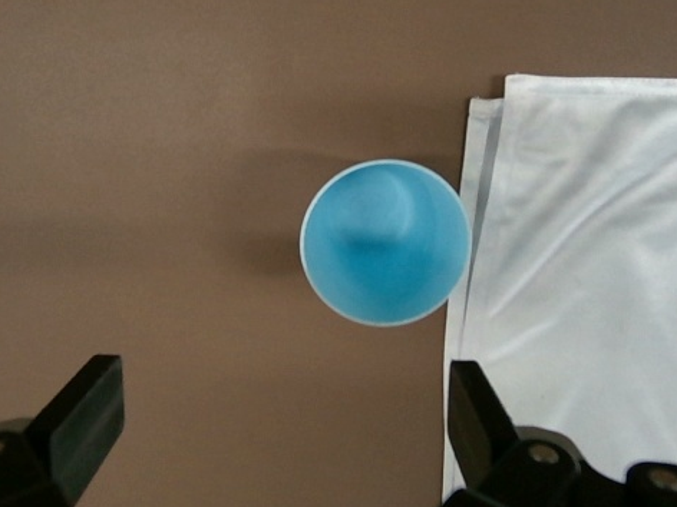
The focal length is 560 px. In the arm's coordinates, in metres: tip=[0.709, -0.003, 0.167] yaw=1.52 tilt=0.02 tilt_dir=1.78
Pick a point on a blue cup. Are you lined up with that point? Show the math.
Blue cup: pixel (385, 229)
Going straight down, the gripper lands at: (300, 255)
Offset right in the picture: about 0.051 m
Offset up in the picture: about 0.015 m
Picture right, in the arm's axes = (cos(yaw), sin(yaw)) = (cos(1.52), sin(1.52)) = (0.051, 0.999)
Picture up, in the arm's axes = (-sin(yaw), cos(yaw)) = (-0.999, 0.051)
Move = offset right * picture right + offset up * picture up = 0.051 * (0.051, 0.999) + 0.015 * (-0.999, 0.051) = (-0.012, 0.052) m
Goal = tip + move = (0.709, -0.003) + (-0.012, 0.052) = (0.697, 0.049) m
Length of the move = sqrt((-0.012)^2 + 0.052^2) = 0.053 m
Lined up (within 0.02 m)? 0.053 >= 0.02, so no
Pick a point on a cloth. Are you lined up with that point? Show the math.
Cloth: pixel (614, 308)
Going straight down, the gripper lands at: (300, 255)
Offset right in the picture: about 0.192 m
Offset up in the picture: about -0.036 m
Picture right, in the arm's axes = (cos(yaw), sin(yaw)) = (cos(1.52), sin(1.52)) = (0.051, 0.999)
Picture up, in the arm's axes = (-sin(yaw), cos(yaw)) = (-0.999, 0.051)
Move = offset right * picture right + offset up * picture up = 0.192 * (0.051, 0.999) + (-0.036) * (-0.999, 0.051) = (0.046, 0.190) m
Goal = tip + move = (0.709, -0.003) + (0.046, 0.190) = (0.755, 0.187) m
Length of the move = sqrt(0.046^2 + 0.190^2) = 0.195 m
Lined up (within 0.02 m)? 0.195 >= 0.02, so no
